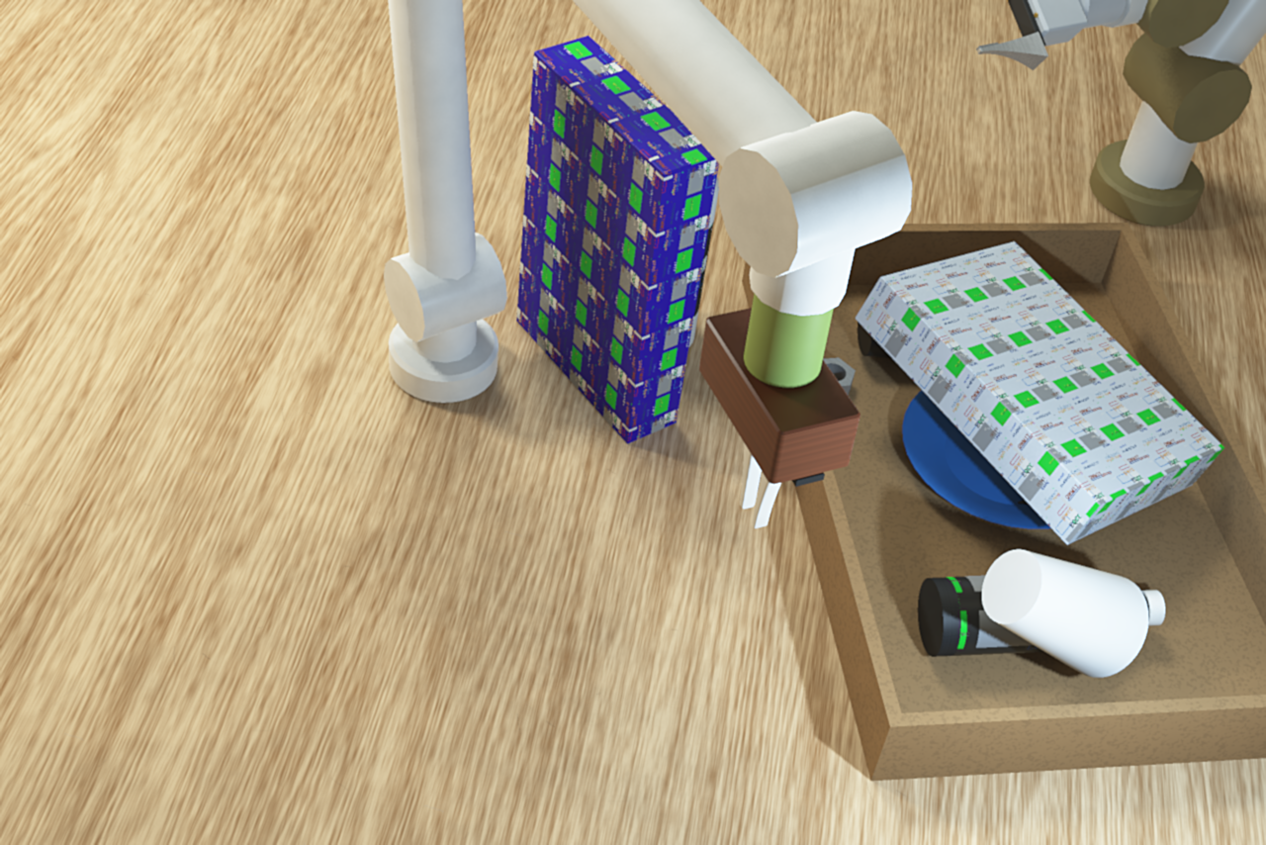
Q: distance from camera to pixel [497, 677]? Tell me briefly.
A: Relative to the camera, pixel [497, 677] sits at a depth of 138 cm.
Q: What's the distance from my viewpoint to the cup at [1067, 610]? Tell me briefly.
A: In this image, the depth of the cup at [1067, 610] is roughly 129 cm.
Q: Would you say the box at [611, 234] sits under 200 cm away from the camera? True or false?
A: true
